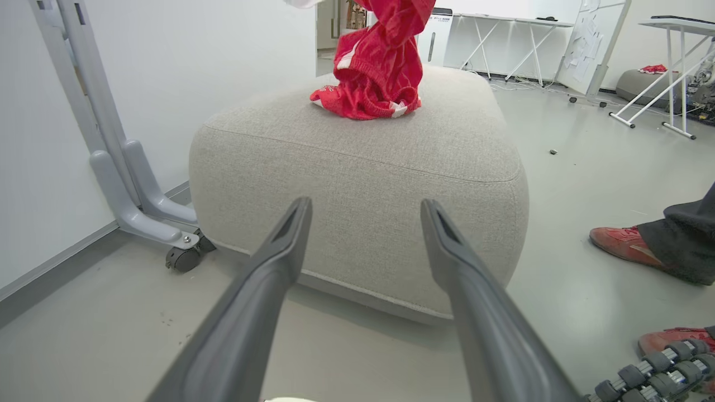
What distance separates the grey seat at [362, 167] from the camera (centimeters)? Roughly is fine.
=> Depth: 36 centimeters.
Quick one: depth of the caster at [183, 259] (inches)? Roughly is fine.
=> Roughly 22 inches from the viewpoint.
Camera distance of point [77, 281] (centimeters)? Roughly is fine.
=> Depth: 53 centimeters.
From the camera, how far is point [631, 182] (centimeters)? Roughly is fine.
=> Estimated at 115 centimeters.
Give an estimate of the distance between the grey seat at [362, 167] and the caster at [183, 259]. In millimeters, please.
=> Around 453 millimeters, point to point.
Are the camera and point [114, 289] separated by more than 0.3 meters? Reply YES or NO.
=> YES
